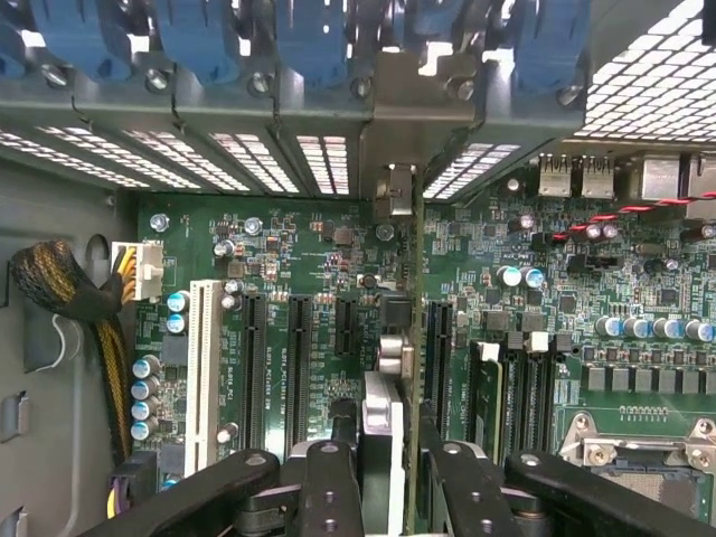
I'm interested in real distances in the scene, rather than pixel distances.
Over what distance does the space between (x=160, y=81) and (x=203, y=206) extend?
0.375 feet

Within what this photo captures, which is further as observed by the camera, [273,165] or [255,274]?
[255,274]

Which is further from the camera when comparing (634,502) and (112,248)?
(112,248)

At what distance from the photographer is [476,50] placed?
8.5 cm

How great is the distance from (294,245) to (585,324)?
0.442 feet

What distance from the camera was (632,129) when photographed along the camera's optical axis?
0.485ft

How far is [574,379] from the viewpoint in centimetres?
19.7

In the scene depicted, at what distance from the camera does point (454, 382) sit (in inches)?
7.74

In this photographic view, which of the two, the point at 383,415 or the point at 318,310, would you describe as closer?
the point at 383,415

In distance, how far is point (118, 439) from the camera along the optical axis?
7.52 inches

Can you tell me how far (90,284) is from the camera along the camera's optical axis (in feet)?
0.460

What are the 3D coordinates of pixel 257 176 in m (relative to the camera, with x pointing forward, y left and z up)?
(0.153, 0.034, 0.034)

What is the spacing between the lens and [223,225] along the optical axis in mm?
195

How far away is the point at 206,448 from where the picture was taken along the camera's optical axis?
18.5 cm

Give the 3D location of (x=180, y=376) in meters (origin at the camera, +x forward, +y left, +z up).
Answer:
(0.196, 0.079, -0.046)

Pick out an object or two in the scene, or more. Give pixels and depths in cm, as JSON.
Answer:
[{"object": "gpu", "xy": [412, 336], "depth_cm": 13.1}, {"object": "green motherboard", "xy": [559, 291], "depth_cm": 19.6}]

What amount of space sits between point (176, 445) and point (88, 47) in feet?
0.548

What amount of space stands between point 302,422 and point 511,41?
16.8 centimetres
